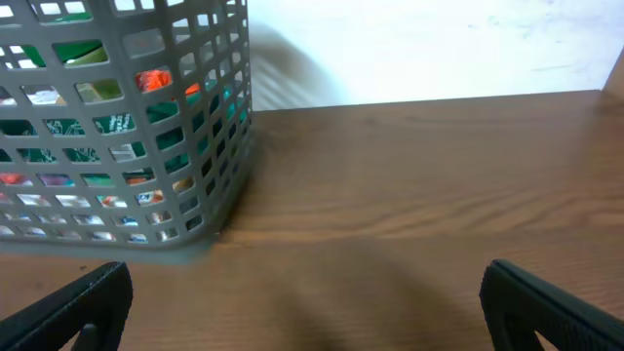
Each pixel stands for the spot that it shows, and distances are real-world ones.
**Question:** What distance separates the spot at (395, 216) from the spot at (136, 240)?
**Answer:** 0.268 m.

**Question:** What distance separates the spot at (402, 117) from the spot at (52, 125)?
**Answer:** 0.494 m.

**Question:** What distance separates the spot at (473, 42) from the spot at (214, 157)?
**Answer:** 0.515 m.

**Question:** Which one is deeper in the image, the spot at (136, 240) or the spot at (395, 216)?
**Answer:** The spot at (395, 216).

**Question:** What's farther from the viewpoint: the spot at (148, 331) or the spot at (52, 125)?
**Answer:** The spot at (148, 331).

